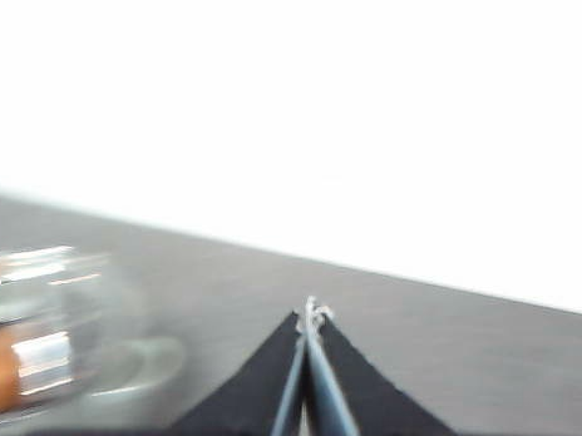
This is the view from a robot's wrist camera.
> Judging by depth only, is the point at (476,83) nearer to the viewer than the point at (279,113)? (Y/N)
Y
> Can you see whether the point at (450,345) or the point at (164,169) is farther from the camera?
the point at (164,169)
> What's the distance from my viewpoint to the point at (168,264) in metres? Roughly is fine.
about 0.82 meters
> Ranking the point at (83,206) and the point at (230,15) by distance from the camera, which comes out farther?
the point at (83,206)
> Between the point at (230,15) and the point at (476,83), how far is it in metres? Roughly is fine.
about 0.34 meters
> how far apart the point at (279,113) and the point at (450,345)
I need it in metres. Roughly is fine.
about 0.40 meters
